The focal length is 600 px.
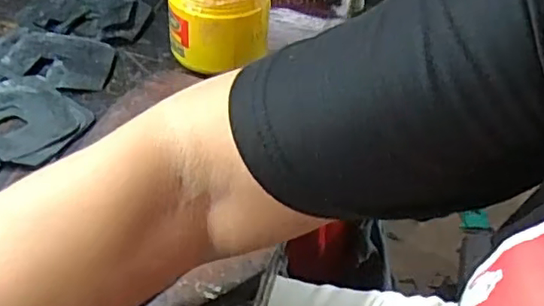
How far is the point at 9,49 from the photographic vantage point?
0.57 m

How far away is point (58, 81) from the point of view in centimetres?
53.8

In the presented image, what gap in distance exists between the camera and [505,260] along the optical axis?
229mm

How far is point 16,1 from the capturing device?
0.65 m

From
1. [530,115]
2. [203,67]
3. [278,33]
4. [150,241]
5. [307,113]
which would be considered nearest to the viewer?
[530,115]

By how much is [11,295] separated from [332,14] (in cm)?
50.5

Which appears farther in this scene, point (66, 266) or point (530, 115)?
point (66, 266)

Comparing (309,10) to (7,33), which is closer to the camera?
(7,33)

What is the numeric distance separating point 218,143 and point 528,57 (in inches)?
5.02

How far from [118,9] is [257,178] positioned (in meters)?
0.44

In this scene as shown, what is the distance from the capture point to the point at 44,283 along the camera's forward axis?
0.25 m

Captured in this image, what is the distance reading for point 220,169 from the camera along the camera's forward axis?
26.3 cm

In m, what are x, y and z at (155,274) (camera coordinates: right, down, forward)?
(-0.054, 0.056, 0.276)

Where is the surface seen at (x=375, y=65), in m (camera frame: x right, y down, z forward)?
(0.040, -0.034, 0.229)

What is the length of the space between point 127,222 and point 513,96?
163mm

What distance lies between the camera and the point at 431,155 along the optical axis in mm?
228

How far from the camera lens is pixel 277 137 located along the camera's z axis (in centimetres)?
24.4

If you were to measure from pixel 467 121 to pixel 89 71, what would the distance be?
41.8 centimetres

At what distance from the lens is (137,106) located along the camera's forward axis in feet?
1.65

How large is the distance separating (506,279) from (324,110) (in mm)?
95

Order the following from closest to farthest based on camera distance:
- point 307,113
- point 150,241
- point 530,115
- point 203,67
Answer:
point 530,115, point 307,113, point 150,241, point 203,67

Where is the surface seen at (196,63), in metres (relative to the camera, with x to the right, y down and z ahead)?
(-0.071, -0.084, 0.558)

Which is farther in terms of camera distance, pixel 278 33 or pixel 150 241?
pixel 278 33
